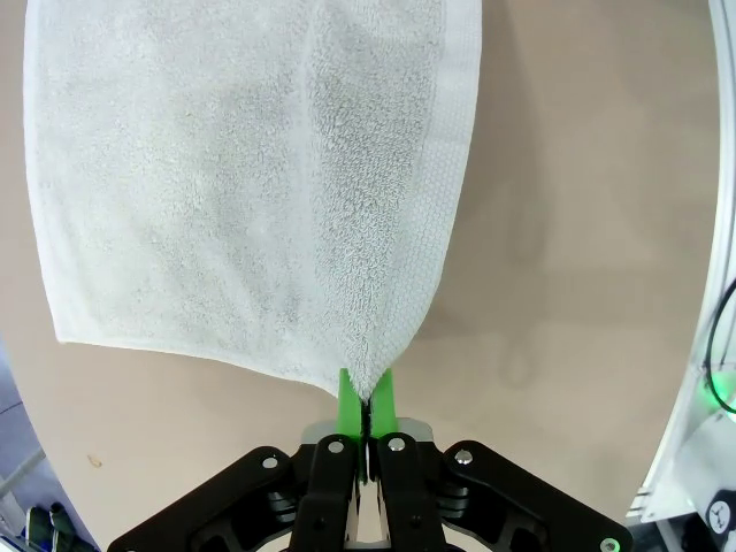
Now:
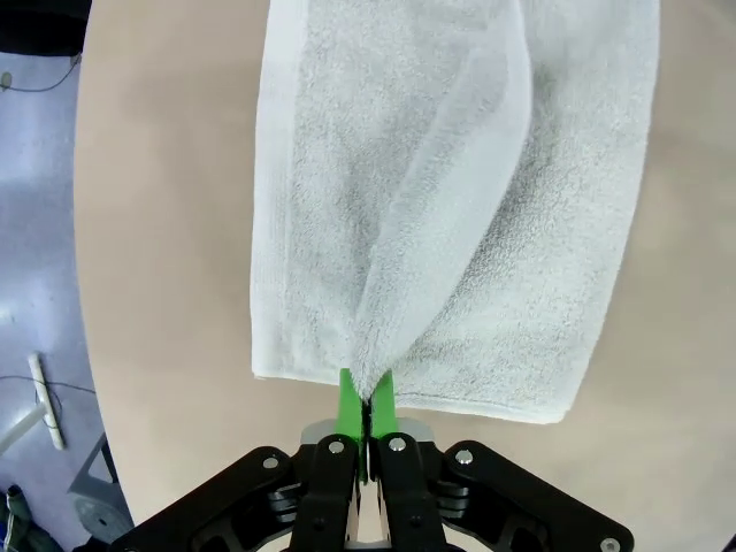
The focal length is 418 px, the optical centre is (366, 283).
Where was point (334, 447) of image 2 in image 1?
on the gripper
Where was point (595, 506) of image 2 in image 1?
hidden
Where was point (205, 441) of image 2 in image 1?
[58, 392]
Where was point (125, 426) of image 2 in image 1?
[26, 387]
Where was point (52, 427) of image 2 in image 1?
hidden
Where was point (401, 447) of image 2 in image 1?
on the gripper
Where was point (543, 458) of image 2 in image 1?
[244, 407]
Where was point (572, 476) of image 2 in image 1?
[283, 429]
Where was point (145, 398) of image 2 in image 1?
[28, 365]
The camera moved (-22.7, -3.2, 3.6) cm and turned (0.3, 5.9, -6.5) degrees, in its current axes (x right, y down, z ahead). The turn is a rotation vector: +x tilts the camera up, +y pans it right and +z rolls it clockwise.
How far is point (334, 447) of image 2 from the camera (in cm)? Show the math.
In image 1: it moves with the camera, so can't triangulate
Estimated depth ≈ 10.4 cm
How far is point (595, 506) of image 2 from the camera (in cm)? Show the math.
In image 1: hidden, so can't triangulate
Estimated depth ≈ 23.4 cm
